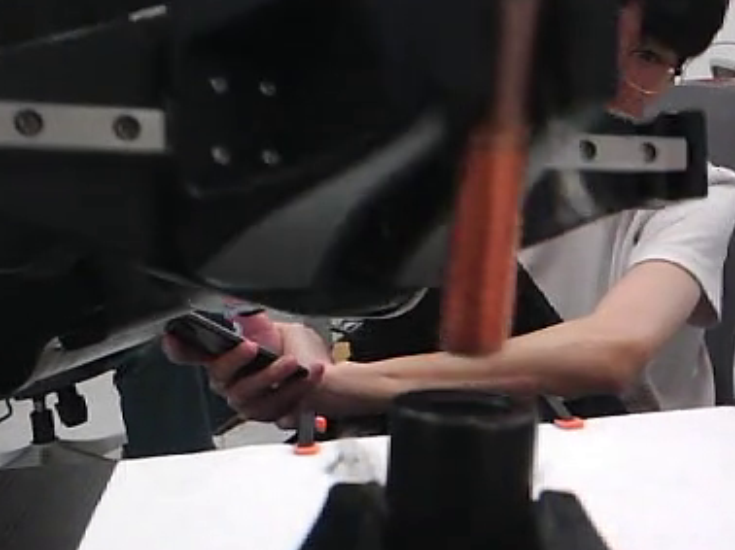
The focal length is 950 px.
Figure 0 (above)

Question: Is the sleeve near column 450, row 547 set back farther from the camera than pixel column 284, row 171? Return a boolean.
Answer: False

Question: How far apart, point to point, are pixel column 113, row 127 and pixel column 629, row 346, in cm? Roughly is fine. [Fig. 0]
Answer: 74

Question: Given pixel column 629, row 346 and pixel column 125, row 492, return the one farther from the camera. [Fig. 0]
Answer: pixel column 629, row 346

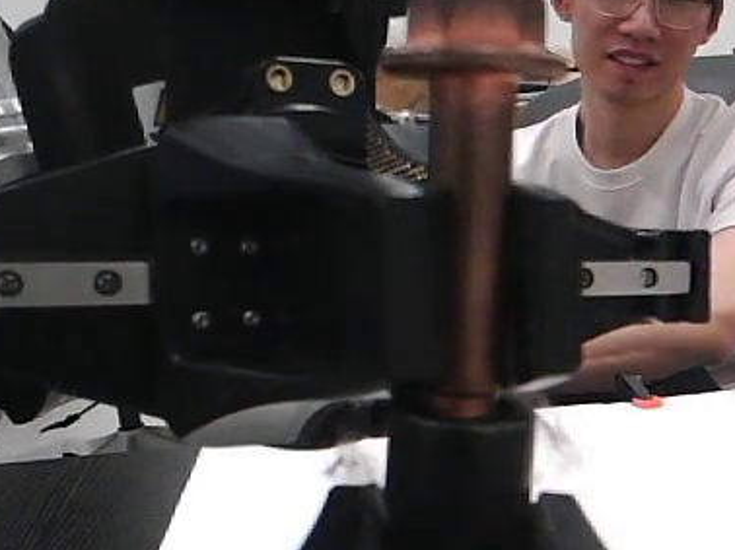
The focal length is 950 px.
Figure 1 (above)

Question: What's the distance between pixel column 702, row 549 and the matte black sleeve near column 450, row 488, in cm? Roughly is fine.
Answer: 43

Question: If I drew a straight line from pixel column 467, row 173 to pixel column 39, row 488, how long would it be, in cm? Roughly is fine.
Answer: 63

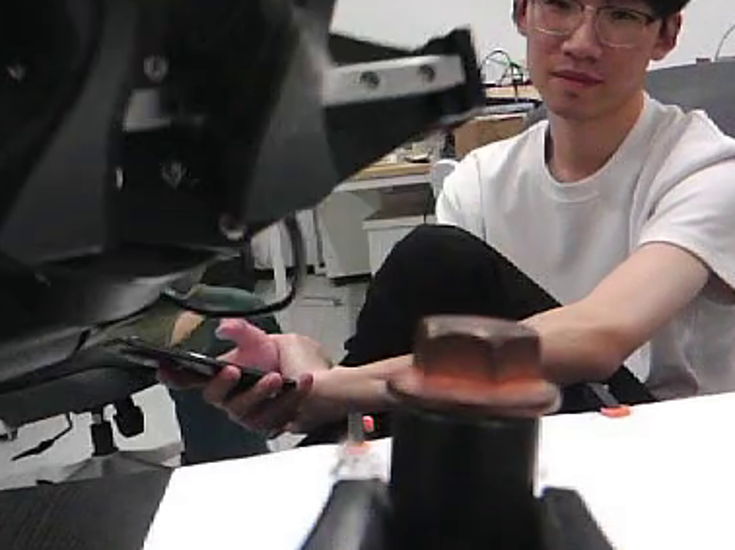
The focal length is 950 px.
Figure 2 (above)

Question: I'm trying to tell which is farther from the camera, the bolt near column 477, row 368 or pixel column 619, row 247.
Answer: pixel column 619, row 247

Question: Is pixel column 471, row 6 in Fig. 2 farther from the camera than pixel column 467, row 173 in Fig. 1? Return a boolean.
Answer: True

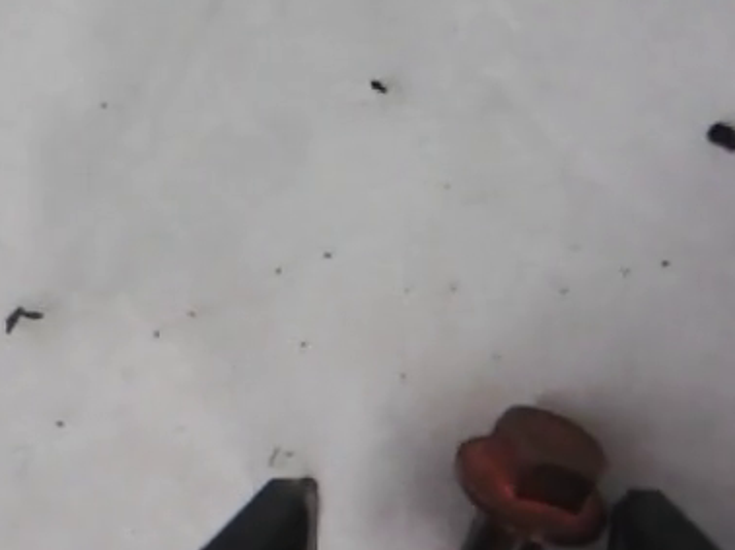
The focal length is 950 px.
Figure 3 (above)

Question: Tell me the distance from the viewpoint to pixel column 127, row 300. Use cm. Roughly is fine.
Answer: 15

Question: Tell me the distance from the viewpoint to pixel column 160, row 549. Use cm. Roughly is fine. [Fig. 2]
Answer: 58

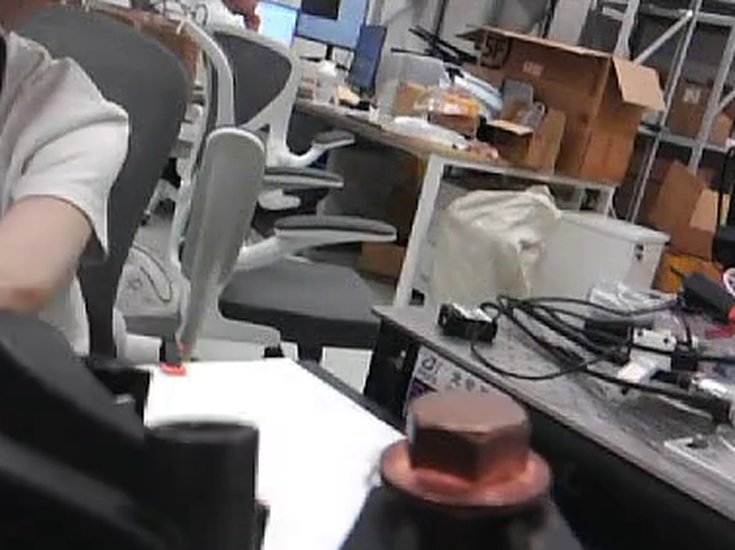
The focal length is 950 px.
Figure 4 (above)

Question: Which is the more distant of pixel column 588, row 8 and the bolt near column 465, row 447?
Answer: pixel column 588, row 8

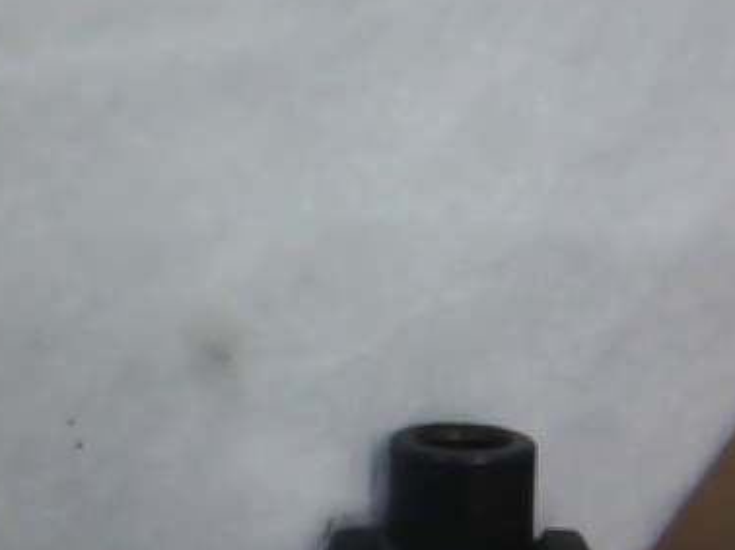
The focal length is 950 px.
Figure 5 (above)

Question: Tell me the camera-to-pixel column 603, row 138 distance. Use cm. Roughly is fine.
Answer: 12

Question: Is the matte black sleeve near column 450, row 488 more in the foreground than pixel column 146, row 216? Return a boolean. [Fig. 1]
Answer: True

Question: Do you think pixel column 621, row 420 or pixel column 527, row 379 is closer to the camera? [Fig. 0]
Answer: pixel column 621, row 420

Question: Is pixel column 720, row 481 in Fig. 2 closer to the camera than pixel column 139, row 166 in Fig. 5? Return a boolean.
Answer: False

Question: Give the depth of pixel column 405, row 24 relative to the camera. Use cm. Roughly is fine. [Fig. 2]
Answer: 357

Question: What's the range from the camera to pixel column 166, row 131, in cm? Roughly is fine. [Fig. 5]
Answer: 11

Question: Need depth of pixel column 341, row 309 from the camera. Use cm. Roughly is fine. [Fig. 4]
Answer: 211

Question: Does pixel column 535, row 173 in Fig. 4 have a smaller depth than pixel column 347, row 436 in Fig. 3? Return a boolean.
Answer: False

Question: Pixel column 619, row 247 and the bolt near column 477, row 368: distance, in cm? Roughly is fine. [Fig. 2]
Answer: 87

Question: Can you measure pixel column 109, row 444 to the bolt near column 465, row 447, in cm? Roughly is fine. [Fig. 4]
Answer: 8

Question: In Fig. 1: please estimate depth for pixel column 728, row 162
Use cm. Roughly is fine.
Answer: 88

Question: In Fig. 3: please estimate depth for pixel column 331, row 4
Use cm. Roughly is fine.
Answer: 14

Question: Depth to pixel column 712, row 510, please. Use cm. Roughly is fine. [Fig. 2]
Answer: 53

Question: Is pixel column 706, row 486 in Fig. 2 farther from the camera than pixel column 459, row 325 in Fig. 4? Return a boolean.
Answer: False

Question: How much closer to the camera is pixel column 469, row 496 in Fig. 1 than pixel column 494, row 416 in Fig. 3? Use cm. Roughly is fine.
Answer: 3

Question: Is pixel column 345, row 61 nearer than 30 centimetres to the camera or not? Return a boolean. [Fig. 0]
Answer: True

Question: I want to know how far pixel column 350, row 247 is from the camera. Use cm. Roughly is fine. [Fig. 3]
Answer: 14

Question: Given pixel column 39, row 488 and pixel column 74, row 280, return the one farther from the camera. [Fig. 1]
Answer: pixel column 39, row 488

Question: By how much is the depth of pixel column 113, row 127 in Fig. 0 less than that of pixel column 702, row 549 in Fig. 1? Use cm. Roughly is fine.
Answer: 34

